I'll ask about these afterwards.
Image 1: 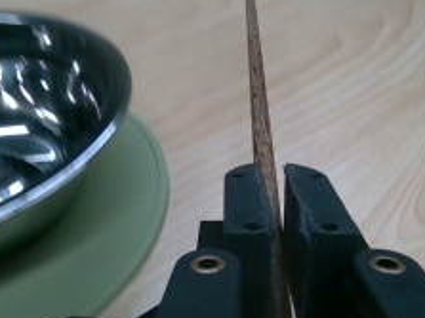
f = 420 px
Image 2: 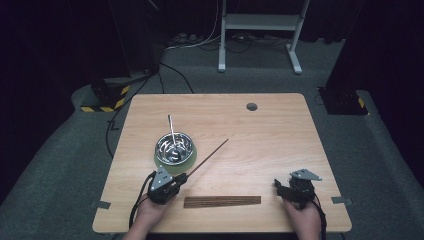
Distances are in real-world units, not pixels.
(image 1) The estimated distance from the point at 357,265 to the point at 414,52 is 9.9 inches.
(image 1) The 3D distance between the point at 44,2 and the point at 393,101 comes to 10.4 inches.
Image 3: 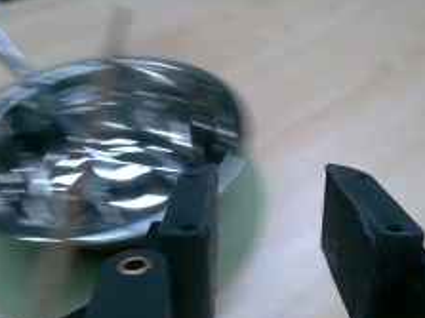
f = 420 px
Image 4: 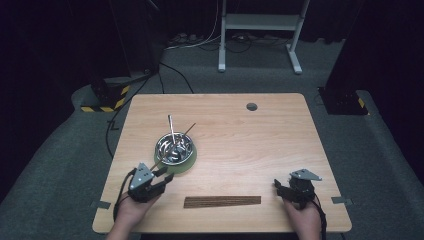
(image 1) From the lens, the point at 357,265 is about 2.8 inches away.
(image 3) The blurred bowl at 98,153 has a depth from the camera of 9.1 inches.
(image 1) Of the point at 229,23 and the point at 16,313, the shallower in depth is the point at 16,313.
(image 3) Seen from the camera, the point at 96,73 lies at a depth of 9.7 inches.
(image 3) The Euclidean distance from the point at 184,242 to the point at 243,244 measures 5.3 inches.
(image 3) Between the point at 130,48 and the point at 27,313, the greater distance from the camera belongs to the point at 130,48.
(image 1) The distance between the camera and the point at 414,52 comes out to 10.9 inches.
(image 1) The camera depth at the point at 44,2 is 12.8 inches.
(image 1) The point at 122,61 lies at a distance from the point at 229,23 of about 6.3 inches.
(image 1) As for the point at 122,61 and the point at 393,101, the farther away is the point at 393,101.
